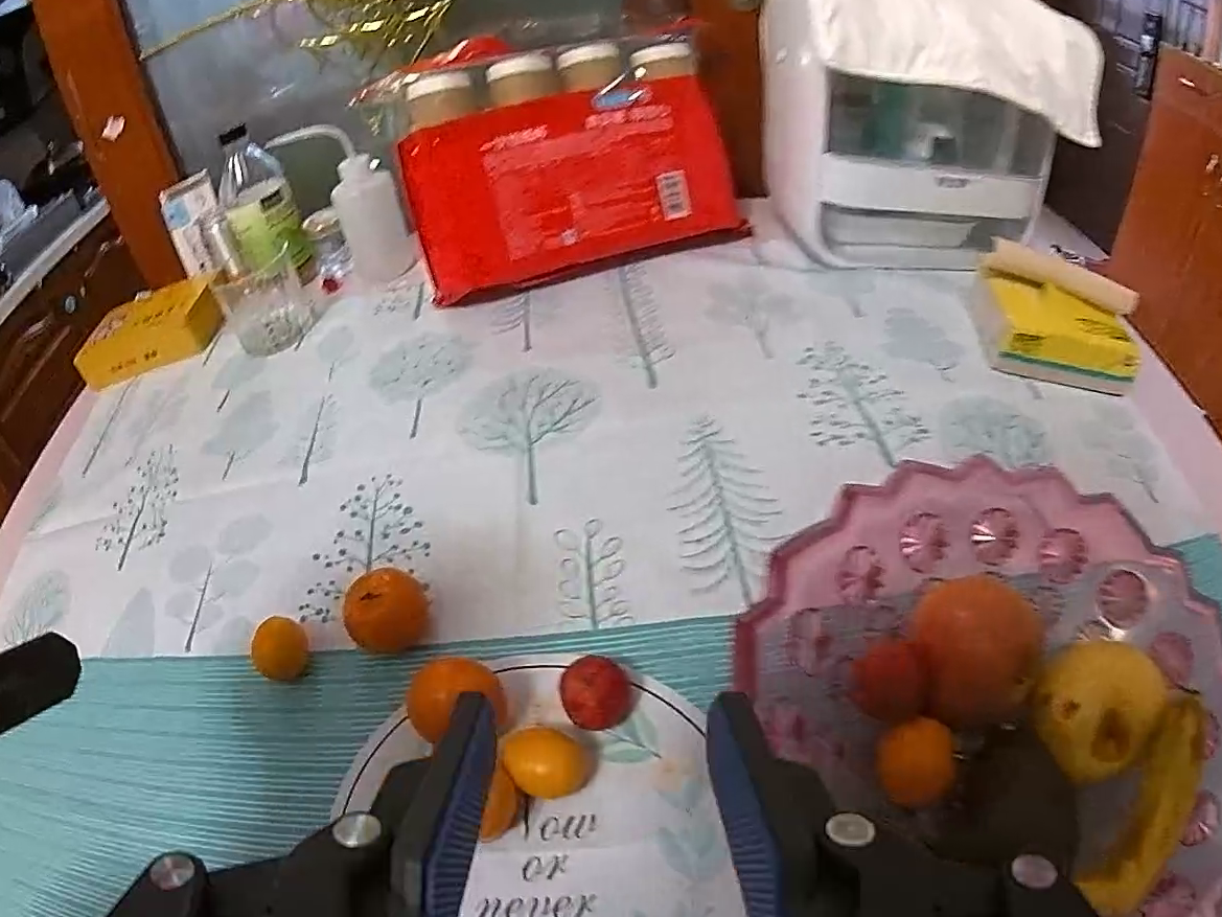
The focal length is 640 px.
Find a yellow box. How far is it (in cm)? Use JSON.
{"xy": [146, 335], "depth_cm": 52.2}
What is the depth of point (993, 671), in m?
0.23
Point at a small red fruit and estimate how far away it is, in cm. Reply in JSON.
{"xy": [596, 689], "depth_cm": 27.7}
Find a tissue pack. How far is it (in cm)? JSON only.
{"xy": [1059, 335], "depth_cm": 37.6}
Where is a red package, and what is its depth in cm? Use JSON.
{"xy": [567, 185], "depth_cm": 46.9}
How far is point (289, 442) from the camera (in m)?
0.44
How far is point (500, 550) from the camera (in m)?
0.36
